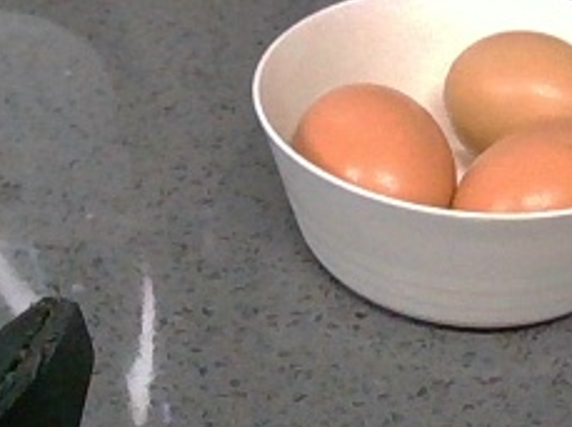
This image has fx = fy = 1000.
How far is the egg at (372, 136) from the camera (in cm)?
27.2
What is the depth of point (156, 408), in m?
0.226
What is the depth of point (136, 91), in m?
0.347
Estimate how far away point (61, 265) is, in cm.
26.7
